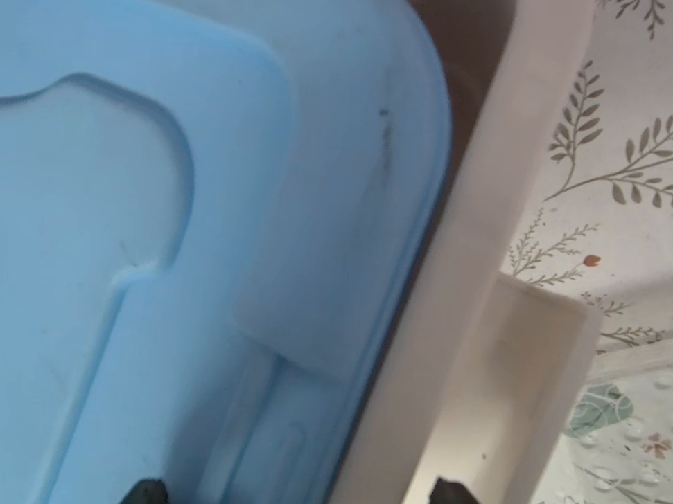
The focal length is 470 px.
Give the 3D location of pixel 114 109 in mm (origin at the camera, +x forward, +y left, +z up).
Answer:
(99, 49, 30)

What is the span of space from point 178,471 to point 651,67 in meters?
0.265

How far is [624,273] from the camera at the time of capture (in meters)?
0.236

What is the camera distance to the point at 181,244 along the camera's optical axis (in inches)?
3.72

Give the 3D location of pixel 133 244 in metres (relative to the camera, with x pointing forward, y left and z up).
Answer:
(0.098, 0.044, 0.002)

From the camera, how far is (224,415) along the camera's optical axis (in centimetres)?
9.2

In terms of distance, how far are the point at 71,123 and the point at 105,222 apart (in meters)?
0.024

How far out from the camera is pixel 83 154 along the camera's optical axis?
10.1 cm

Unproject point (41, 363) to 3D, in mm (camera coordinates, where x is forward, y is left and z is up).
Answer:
(106, 70, -25)

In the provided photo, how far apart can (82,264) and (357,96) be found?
0.071 meters

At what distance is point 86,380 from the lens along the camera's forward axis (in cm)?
10.2

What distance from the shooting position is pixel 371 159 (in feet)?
0.267

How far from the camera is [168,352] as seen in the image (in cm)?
9.6

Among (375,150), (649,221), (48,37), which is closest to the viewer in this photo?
(375,150)

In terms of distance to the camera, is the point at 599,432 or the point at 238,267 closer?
the point at 238,267

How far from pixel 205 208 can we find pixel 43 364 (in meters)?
0.056

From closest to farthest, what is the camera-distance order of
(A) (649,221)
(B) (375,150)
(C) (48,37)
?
(B) (375,150)
(C) (48,37)
(A) (649,221)

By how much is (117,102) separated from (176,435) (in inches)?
2.70

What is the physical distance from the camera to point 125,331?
9.9 centimetres

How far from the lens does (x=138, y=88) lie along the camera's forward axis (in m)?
0.097

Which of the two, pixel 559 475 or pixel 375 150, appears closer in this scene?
pixel 375 150

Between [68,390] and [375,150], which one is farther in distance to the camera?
[68,390]

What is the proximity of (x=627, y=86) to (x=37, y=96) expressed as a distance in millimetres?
255
